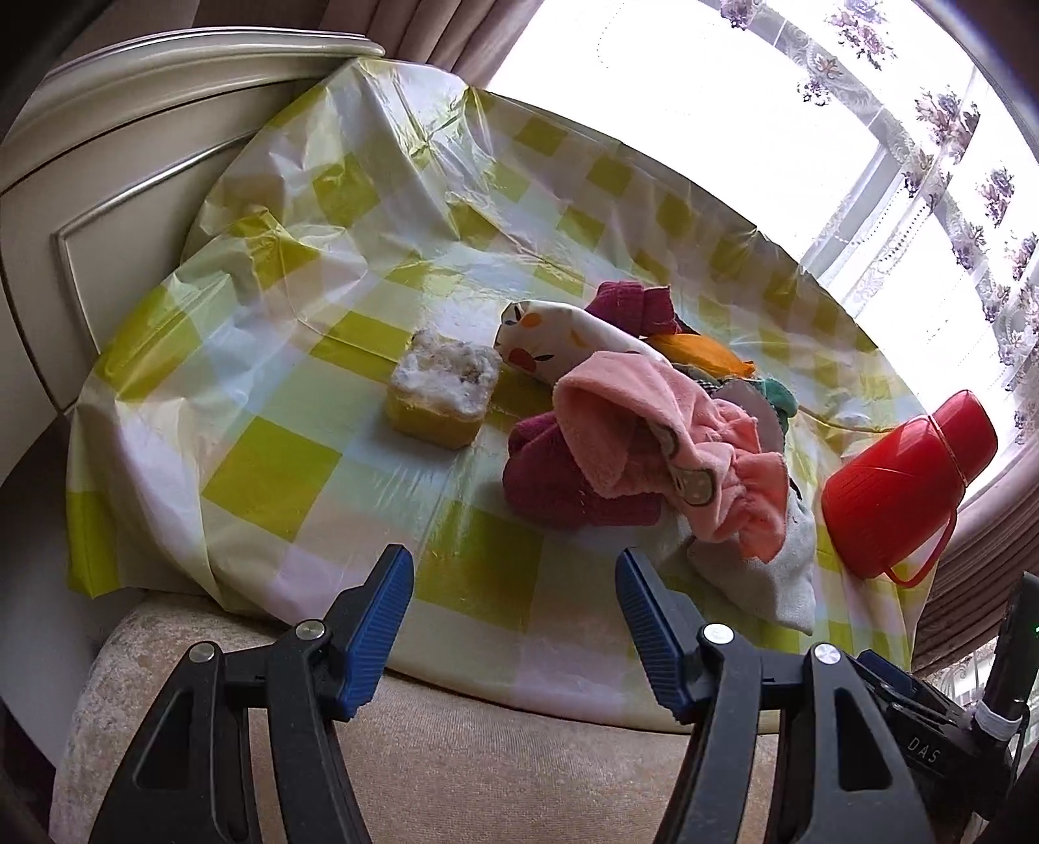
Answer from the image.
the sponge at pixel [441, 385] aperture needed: 54 mm
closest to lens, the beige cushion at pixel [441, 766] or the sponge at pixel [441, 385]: the beige cushion
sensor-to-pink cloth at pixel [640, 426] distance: 155 mm
